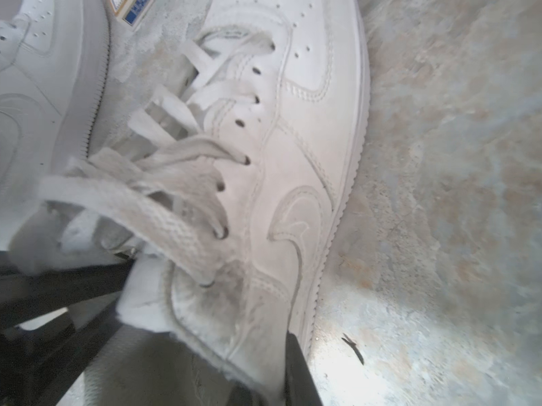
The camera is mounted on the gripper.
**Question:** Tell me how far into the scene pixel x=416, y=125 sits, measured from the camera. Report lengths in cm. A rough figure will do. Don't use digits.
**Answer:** thirteen centimetres

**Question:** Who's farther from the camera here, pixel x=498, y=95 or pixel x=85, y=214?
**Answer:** pixel x=498, y=95

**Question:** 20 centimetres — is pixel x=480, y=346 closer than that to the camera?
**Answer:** yes

